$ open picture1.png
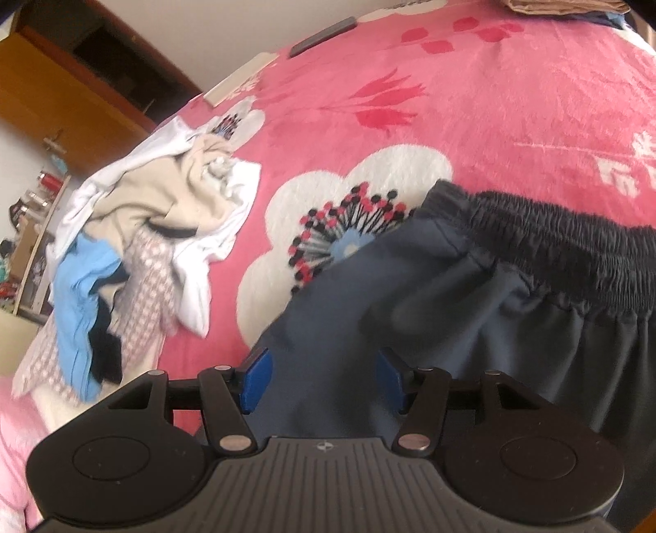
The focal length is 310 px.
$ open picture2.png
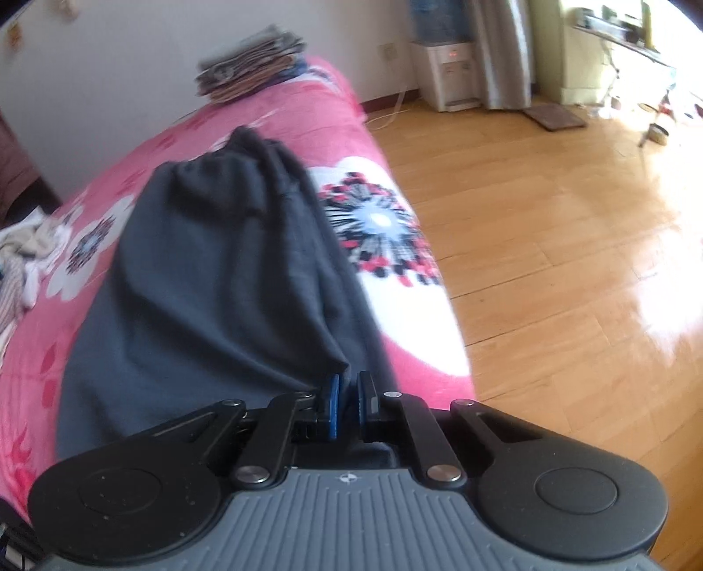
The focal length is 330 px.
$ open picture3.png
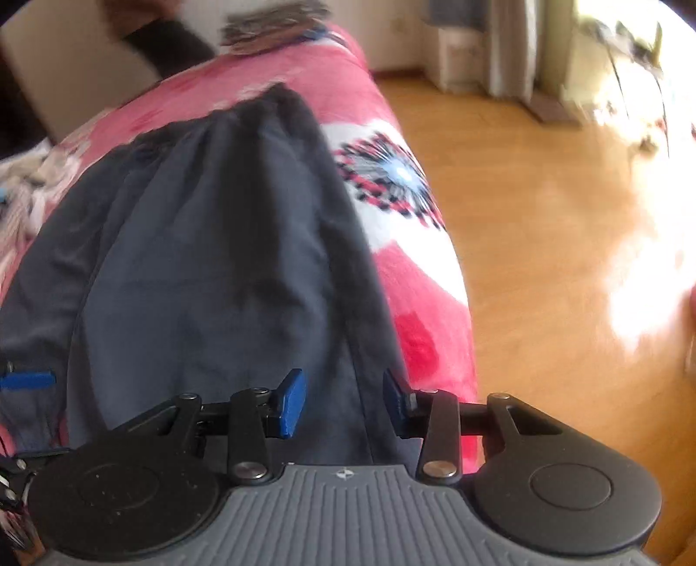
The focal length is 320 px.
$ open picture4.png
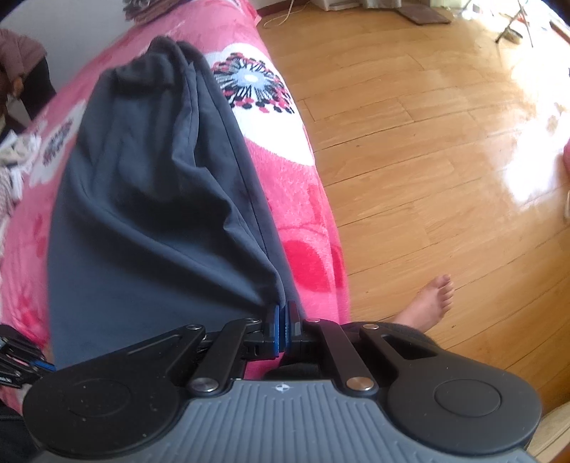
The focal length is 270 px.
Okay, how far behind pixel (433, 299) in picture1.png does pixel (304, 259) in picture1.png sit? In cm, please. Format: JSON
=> {"answer_cm": 9.3}
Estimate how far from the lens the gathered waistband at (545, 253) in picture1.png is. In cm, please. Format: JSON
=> {"answer_cm": 15.2}
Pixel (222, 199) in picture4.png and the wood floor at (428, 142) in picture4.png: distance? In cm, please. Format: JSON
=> {"answer_cm": 75.0}
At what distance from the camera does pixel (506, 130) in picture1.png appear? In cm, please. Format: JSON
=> {"answer_cm": 21.9}
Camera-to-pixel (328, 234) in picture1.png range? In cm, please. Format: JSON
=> {"answer_cm": 27.6}
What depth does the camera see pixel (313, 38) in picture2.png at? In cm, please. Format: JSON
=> {"answer_cm": 120.5}
